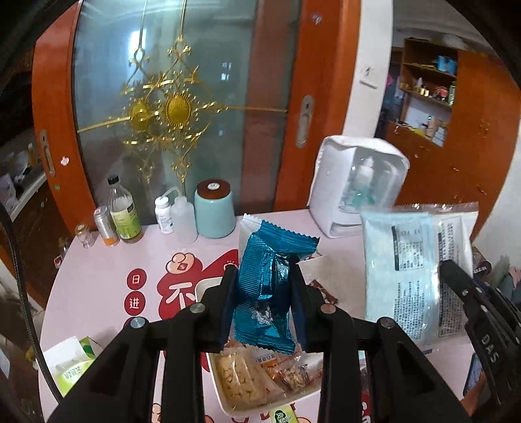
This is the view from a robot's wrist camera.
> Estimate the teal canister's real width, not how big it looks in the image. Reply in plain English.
Measured across, the teal canister comes to 98 millimeters.
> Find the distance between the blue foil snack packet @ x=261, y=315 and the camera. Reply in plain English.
The blue foil snack packet @ x=261, y=315 appears at a camera distance of 101 millimeters.
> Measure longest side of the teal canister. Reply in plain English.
Measured end to end, the teal canister is approximately 159 millimeters.
